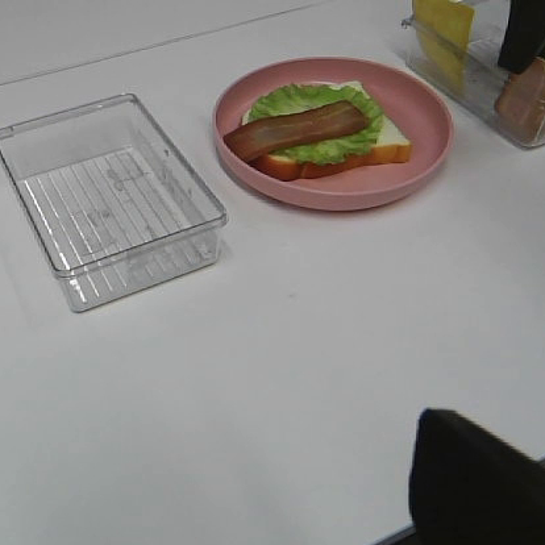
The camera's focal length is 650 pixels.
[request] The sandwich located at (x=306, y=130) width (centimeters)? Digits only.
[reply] 15.2
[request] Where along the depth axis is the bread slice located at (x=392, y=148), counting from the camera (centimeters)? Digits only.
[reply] 56.2
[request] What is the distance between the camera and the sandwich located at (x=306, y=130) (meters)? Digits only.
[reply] 0.562
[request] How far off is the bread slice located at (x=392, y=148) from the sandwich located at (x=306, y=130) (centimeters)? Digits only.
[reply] 7.6
